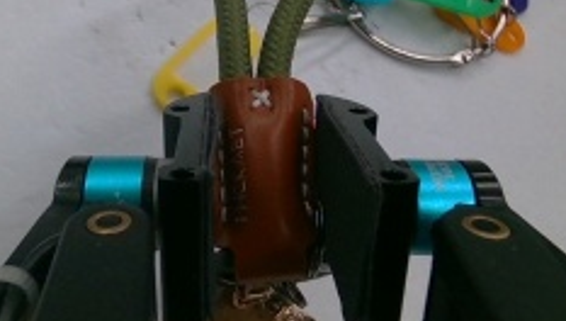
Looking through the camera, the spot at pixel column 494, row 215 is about 3.1 in away.
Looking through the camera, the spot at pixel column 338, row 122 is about 3.8 in away.
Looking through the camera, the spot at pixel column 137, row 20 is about 7.3 in away.
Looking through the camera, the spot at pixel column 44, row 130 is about 6.2 in away.
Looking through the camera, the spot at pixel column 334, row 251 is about 3.8 in away.
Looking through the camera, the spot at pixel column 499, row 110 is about 9.1 in away.
